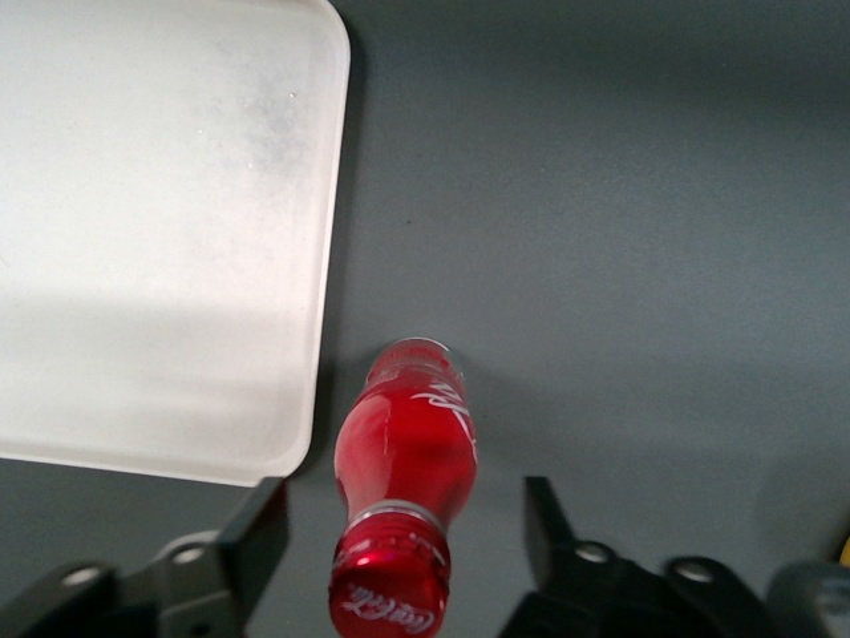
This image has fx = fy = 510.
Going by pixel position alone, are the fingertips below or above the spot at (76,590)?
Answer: Above
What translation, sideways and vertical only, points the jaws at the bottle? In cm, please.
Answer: Right 0.2 centimetres, then up 1.1 centimetres
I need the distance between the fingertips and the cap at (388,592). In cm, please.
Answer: 4.5 centimetres
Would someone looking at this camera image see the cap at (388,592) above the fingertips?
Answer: No
